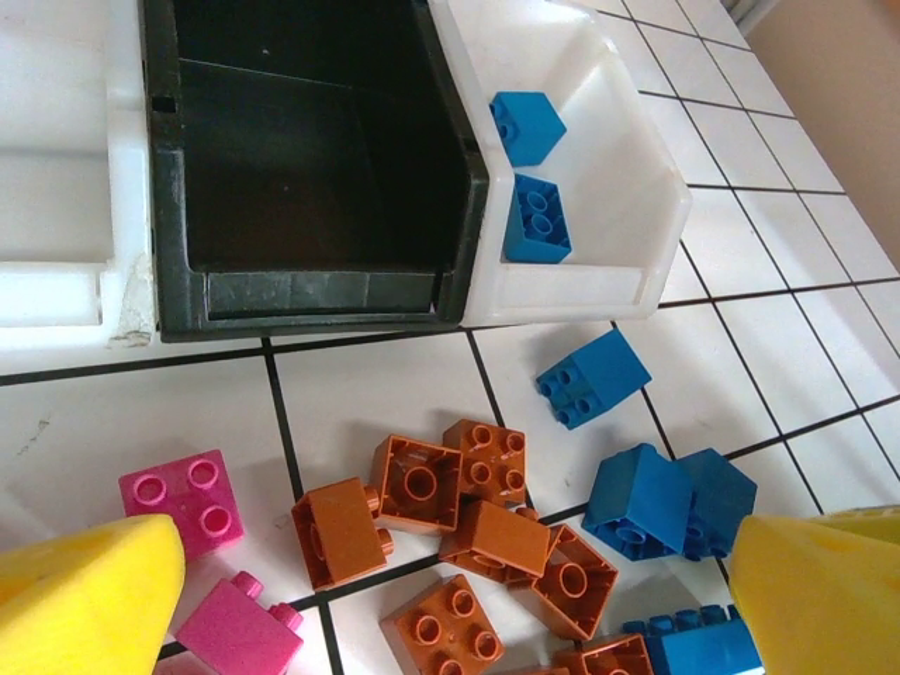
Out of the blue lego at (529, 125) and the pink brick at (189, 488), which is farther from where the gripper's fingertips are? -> the blue lego
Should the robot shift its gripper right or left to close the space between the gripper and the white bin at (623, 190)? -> right
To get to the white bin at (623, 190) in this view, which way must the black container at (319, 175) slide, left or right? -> right
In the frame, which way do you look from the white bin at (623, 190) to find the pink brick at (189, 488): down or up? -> down
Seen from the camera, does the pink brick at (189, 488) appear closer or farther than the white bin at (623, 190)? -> closer
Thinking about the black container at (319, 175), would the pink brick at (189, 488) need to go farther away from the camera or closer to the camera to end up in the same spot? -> farther
